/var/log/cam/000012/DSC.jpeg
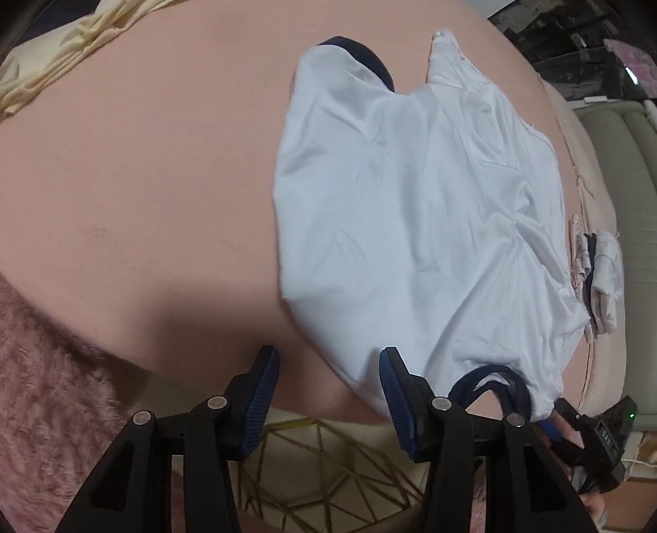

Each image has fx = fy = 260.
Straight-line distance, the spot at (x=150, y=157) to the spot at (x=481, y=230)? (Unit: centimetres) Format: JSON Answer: {"value_cm": 23.8}
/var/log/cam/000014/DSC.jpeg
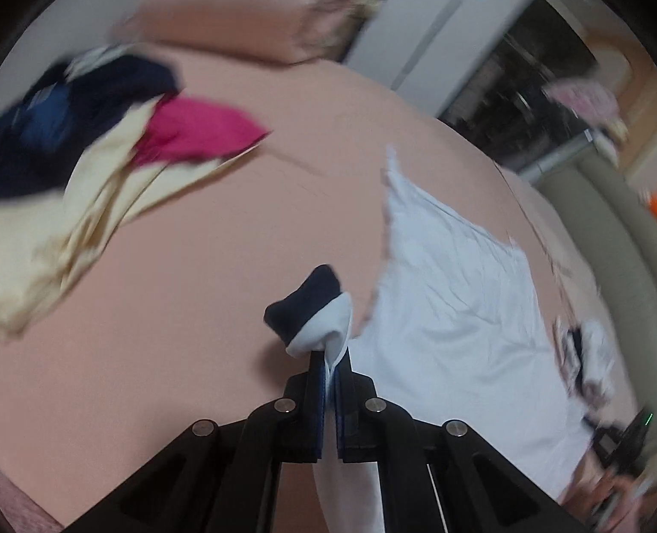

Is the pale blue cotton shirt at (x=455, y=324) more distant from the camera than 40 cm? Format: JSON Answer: {"value": false}
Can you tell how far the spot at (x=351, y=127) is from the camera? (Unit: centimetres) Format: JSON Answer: {"value_cm": 47.7}
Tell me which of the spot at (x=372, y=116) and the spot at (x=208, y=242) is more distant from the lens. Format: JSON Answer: {"value": "spot at (x=372, y=116)"}
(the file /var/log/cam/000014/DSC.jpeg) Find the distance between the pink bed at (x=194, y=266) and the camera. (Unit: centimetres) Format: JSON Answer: {"value_cm": 19.5}
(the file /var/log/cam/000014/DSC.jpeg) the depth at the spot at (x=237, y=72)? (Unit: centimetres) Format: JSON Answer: {"value_cm": 47.4}
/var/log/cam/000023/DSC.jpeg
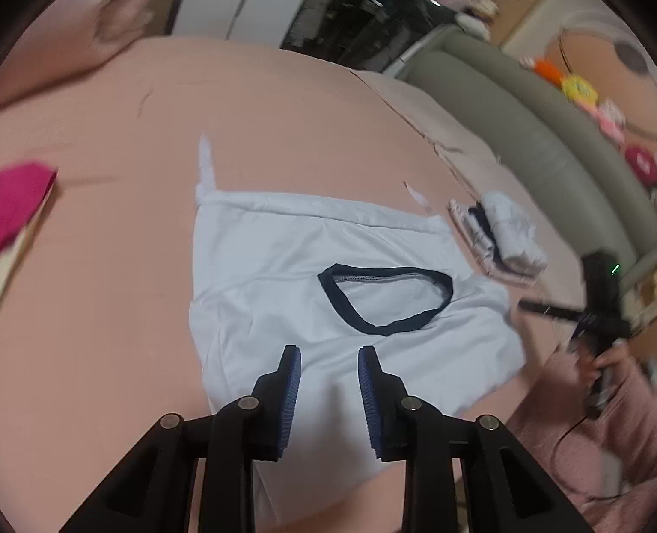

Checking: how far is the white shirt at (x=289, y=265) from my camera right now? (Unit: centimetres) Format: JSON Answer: {"value_cm": 23.1}
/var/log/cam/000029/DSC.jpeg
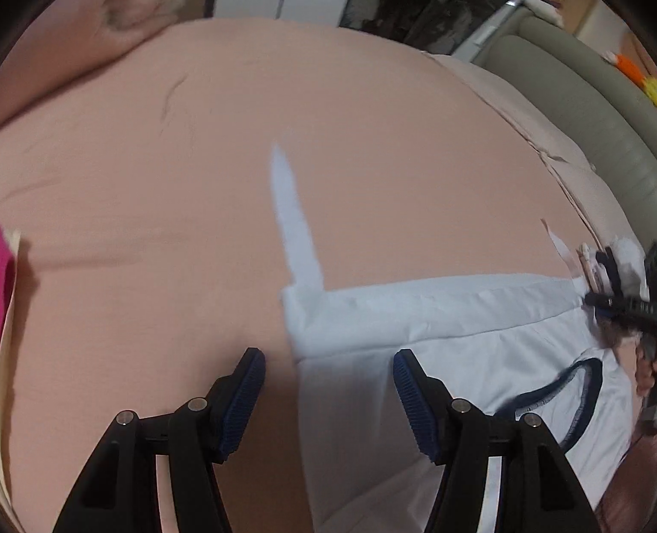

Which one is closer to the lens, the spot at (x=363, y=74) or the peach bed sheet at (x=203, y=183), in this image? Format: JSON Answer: {"value": "peach bed sheet at (x=203, y=183)"}
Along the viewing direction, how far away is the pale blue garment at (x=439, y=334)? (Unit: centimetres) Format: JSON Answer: {"value_cm": 15.2}
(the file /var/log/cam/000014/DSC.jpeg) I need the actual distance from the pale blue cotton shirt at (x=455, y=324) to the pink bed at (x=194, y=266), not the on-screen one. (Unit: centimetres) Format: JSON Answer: {"value_cm": 28.1}
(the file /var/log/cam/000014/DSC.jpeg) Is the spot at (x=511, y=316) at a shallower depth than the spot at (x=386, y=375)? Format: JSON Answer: {"value": false}
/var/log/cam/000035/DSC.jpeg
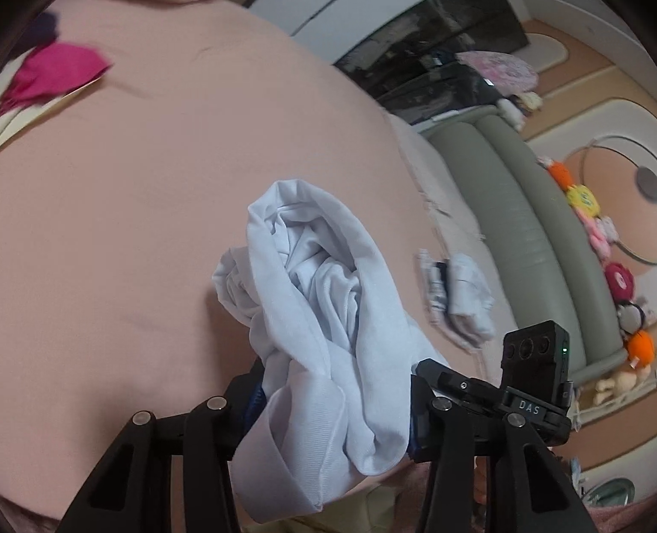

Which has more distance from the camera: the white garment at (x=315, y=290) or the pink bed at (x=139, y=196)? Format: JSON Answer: {"value": "pink bed"}
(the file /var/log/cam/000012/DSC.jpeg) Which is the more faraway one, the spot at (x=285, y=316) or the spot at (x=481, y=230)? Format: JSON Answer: {"value": "spot at (x=481, y=230)"}
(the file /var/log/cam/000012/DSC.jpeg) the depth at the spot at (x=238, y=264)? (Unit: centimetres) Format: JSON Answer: {"value_cm": 13.5}
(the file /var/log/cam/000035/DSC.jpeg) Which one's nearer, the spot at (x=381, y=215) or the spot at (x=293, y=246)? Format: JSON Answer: {"value": "spot at (x=293, y=246)"}
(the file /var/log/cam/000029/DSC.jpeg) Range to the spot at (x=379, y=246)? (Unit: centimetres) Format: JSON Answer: {"value_cm": 17.5}
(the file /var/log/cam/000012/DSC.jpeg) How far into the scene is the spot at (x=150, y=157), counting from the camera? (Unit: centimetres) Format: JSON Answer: {"value_cm": 11.9}
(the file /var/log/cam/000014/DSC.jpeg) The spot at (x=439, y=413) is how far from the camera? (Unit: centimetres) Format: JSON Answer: {"value_cm": 20.1}
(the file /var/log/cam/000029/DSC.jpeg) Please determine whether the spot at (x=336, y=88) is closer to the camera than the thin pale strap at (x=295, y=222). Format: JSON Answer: {"value": false}
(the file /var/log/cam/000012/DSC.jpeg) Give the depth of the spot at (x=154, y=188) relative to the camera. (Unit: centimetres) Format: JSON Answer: {"value_cm": 11.9}
